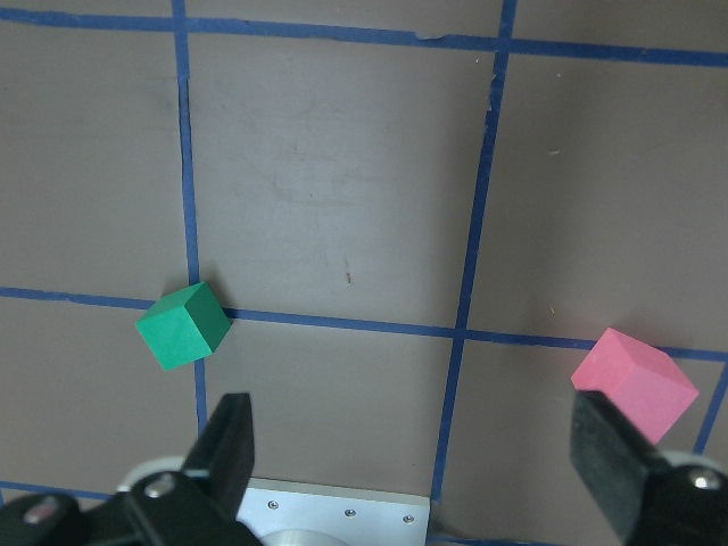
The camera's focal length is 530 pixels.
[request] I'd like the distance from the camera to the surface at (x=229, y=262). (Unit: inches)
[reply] 18.3 in
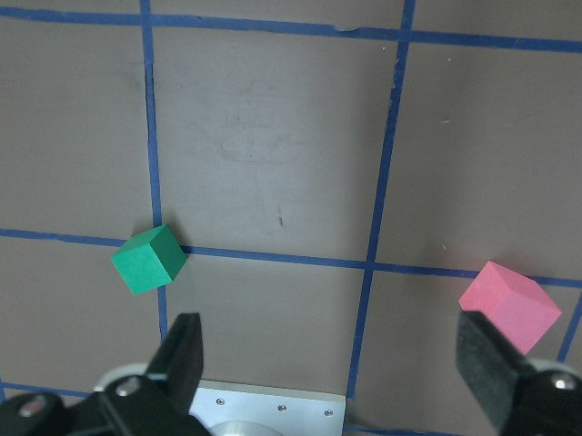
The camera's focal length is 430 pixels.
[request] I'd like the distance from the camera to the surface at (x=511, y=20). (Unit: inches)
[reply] 14.7 in
